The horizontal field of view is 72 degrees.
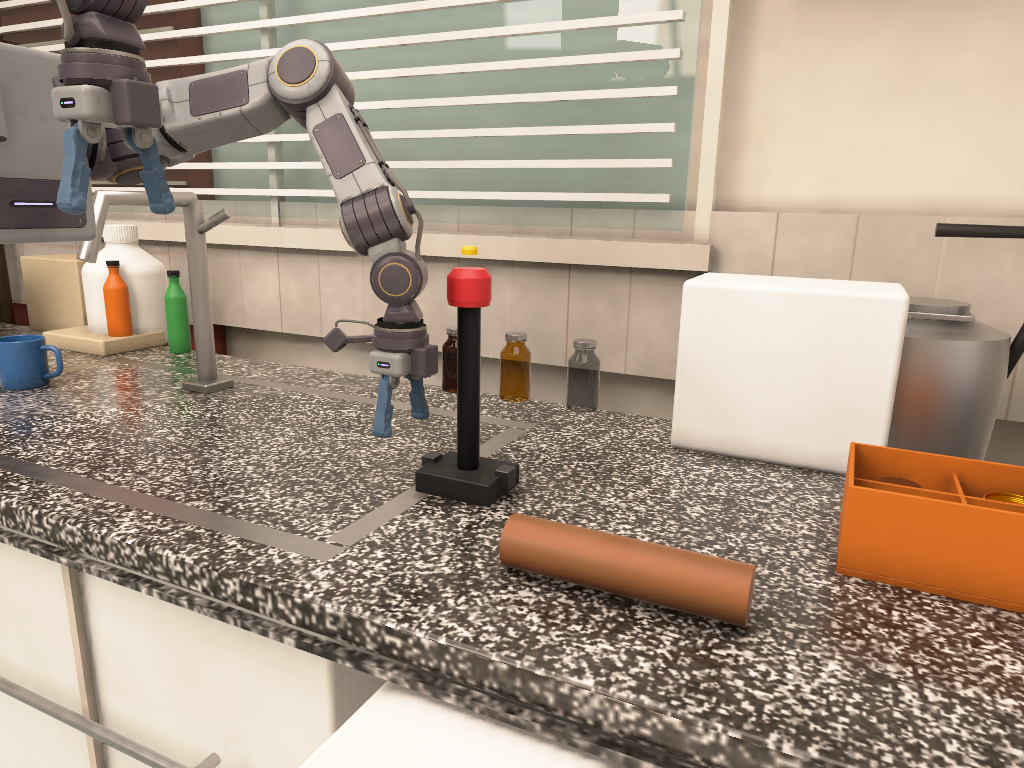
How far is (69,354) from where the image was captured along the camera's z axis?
1.695 metres

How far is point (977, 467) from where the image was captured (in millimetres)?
801

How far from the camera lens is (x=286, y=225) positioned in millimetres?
1872

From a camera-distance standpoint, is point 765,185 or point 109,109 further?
point 765,185

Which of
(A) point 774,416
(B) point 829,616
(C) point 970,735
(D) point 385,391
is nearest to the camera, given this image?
(C) point 970,735

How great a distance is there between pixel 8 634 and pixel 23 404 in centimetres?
41.6

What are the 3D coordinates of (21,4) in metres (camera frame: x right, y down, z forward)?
(-1.450, -1.122, 2.096)

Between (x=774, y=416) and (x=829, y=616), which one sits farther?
(x=774, y=416)

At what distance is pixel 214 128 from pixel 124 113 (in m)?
0.314

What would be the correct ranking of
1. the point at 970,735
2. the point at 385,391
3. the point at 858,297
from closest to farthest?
the point at 970,735 → the point at 385,391 → the point at 858,297

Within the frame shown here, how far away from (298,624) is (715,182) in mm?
1133

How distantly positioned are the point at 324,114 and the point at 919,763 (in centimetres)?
84.8

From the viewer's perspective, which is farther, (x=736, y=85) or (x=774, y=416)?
(x=736, y=85)

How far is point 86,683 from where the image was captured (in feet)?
3.240

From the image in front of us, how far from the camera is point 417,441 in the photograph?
1.126 meters

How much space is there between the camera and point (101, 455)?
1035mm

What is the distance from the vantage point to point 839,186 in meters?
1.387

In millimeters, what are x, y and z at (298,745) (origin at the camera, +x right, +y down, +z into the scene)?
(-251, 426, 835)

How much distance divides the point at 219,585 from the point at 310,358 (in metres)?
1.399

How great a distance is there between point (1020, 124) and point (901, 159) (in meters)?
0.186

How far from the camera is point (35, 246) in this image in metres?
2.349

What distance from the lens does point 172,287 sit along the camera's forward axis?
5.550 ft

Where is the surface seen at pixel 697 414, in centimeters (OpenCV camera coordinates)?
(28.4, 4.7, 108.5)
